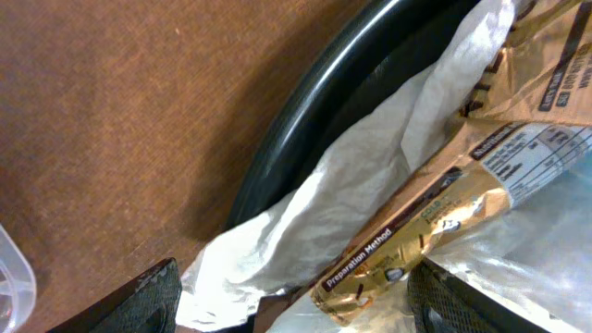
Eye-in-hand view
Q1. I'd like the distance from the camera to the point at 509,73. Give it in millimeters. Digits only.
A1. 91

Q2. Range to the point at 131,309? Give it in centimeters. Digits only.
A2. 6.8

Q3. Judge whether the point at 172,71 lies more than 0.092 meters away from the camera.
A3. yes

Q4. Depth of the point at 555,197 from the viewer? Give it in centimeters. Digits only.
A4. 8.7

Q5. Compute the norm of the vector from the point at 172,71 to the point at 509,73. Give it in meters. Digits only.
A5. 0.123

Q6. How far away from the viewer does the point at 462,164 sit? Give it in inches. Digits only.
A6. 3.1

